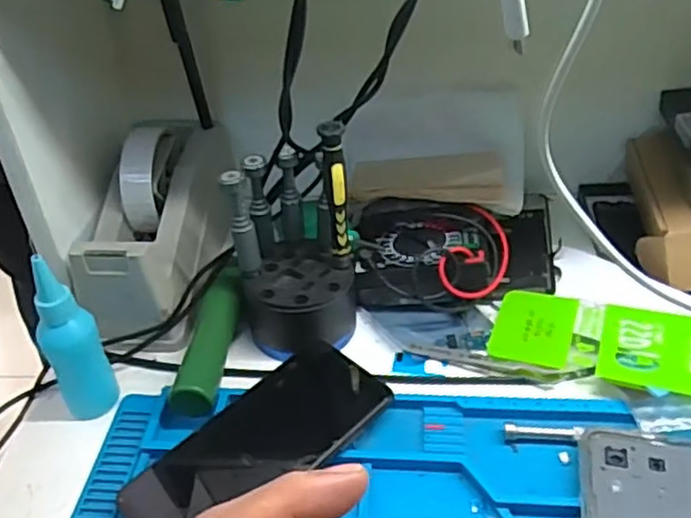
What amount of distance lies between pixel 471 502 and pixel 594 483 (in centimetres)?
6.9

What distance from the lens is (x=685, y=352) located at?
451 millimetres

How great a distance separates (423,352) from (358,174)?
0.187 metres

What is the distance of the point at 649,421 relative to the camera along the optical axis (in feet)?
1.359

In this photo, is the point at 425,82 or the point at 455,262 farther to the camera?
the point at 425,82

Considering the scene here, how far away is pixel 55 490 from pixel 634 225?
1.670 ft

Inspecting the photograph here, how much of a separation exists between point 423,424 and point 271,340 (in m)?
0.128

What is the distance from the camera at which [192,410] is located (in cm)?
43.9

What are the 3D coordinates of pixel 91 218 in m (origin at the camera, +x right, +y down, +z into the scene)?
(-0.192, -0.030, 0.519)

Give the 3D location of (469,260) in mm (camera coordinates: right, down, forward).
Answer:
(89, 1, 496)

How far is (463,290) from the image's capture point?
1.626 ft

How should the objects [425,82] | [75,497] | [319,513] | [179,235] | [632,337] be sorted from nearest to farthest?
[319,513], [75,497], [632,337], [179,235], [425,82]

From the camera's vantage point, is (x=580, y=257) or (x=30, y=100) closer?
(x=30, y=100)

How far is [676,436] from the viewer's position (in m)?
0.410

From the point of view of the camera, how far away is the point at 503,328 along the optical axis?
48.9cm

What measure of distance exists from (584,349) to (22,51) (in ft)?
1.371

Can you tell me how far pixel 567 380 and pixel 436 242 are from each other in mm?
137

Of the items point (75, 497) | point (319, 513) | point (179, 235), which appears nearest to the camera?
point (319, 513)

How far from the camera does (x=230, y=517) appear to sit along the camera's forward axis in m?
0.200

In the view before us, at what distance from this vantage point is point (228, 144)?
24.57 inches

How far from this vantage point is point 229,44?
1.931 feet

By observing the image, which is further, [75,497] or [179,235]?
[179,235]

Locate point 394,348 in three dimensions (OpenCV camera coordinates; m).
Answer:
(0.036, 0.065, 0.499)
